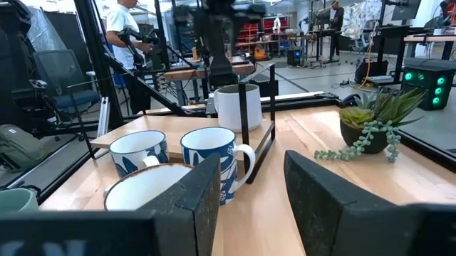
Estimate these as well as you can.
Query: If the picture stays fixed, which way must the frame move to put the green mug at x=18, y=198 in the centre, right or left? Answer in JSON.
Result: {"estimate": "left"}
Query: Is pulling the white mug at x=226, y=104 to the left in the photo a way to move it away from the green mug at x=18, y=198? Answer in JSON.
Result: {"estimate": "no"}
